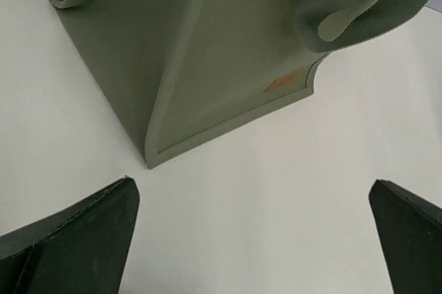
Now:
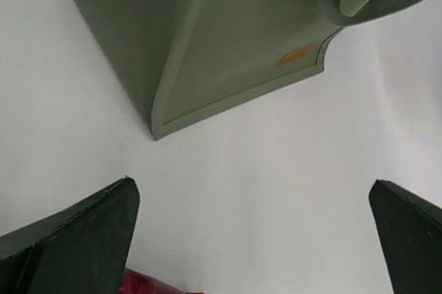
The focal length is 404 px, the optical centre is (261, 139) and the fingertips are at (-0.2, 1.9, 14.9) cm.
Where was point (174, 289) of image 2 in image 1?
out of view
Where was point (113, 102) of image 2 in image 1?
[108, 133]
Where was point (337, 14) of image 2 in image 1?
[315, 43]
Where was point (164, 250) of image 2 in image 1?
[159, 275]
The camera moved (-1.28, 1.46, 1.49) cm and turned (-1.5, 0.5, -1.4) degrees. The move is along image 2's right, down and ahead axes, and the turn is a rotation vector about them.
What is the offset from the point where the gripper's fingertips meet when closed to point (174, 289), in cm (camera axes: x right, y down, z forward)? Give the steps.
Match in image 1: out of view, so can't triangulate
Estimated depth ≈ 30.6 cm
Right of the camera = (x - centre x) * depth / focal length = (174 - 261) * 30.6 / 404 = -6.6 cm
Down from the camera = (y - centre y) * depth / focal length = (289 - 139) * 30.6 / 404 = 11.4 cm
Offset = (right, down, depth) - fingertips = (-6.6, 11.4, 30.6) - (-0.2, 1.9, 14.9) = (-6.4, 9.5, 15.7) cm
Between the fingers? no
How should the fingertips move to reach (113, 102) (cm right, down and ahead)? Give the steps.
Match in image 1: (108, 133)
Lens distortion: small
Without the rotation = (108, 133) rotated by (1.5, -0.5, 1.4) degrees = (104, 119)
Parallax in y = 119 - 102 = 17 px
Pixels from centre = 119 - 139 = -20 px
Depth = (focal length * move down - pixels from centre * move ahead) / parallax = (404 * 1.46 - (-20) * 1.49) / 17 = (589.84 - (-29.8)) / 17 = 619.64 / 17 = 36.4 cm
Right of the camera = (x - centre x) * depth / focal length = (113 - 261) * 36.4 / 404 = -13.3 cm
Down from the camera = (y - centre y) * depth / focal length = (102 - 139) * 36.4 / 404 = -3.3 cm
Offset = (right, down, depth) - fingertips = (-13.3, -3.3, 36.4) - (-0.2, 1.9, 14.9) = (-13.1, -5.2, 21.5) cm
Between the fingers? no
